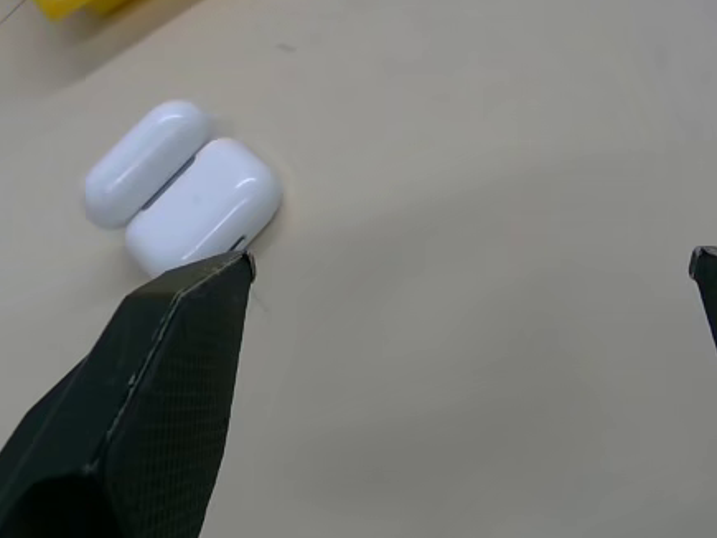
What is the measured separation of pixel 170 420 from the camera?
71 mm

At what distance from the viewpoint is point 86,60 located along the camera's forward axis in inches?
10.18

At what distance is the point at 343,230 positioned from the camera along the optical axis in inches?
7.56

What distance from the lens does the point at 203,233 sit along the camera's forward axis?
7.25 inches

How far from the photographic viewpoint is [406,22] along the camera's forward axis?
0.21m

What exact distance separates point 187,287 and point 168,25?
205 mm

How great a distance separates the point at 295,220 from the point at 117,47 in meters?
0.12

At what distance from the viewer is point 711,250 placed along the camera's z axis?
96 millimetres

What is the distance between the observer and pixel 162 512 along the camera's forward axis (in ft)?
0.23

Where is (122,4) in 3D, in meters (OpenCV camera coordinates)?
(-0.097, -0.109, 0.262)

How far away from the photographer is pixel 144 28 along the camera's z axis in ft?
0.83

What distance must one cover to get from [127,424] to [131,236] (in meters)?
0.14

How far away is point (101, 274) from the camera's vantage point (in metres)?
0.21

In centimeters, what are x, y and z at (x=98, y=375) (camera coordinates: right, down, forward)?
(-2.6, 1.0, 6.6)

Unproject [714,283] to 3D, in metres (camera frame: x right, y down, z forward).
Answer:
(0.053, 0.002, 0.093)
